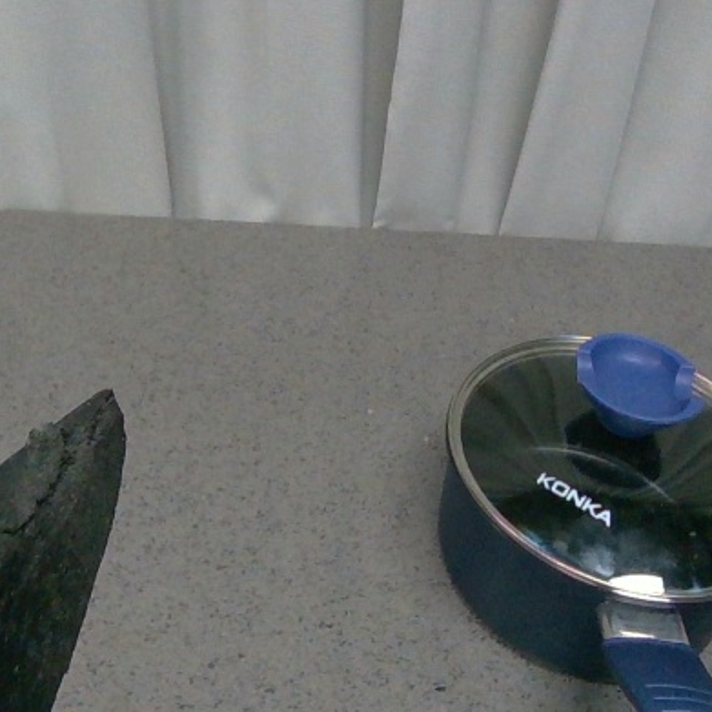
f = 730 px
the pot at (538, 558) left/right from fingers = right: 3 inches
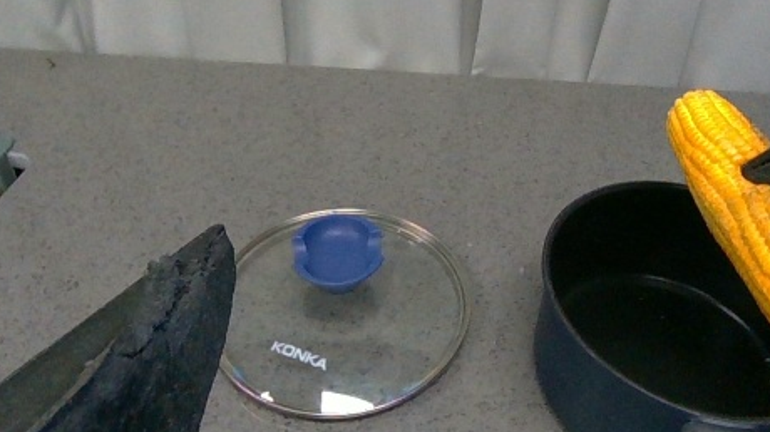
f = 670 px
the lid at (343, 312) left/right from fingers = left: 3 inches
